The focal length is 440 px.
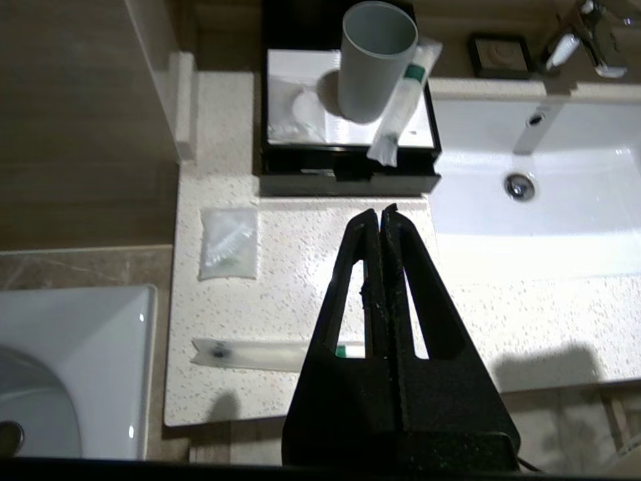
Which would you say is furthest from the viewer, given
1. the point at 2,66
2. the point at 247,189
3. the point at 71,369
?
the point at 71,369

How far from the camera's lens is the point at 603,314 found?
1.692ft

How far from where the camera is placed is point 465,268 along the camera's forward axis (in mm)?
672

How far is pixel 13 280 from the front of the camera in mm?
726

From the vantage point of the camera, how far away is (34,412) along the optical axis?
3.173 feet

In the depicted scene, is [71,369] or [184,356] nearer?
[184,356]

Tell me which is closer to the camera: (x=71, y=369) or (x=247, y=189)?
(x=247, y=189)

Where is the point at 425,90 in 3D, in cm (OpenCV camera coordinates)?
(13.5, -19.3, 55.3)

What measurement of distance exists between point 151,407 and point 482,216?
0.609m

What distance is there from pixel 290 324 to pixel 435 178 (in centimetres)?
24.1

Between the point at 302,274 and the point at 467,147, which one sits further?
the point at 467,147

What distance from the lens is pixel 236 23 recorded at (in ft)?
2.091

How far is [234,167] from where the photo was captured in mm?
556

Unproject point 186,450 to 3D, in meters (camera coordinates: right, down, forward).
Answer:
(-0.197, 0.309, 0.643)

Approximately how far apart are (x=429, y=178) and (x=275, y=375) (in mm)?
286

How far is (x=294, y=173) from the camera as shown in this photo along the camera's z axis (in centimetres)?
49.5

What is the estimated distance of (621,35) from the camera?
2.302ft

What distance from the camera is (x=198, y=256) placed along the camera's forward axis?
19.73 inches

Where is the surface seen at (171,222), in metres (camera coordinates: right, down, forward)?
(-0.233, -0.028, 0.695)

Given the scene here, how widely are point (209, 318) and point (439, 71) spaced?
19.38 inches

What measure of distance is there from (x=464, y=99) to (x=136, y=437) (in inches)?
27.41

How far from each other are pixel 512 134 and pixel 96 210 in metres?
0.674

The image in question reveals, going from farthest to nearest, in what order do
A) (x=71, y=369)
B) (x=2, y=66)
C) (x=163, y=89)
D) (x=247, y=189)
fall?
(x=71, y=369) → (x=247, y=189) → (x=163, y=89) → (x=2, y=66)
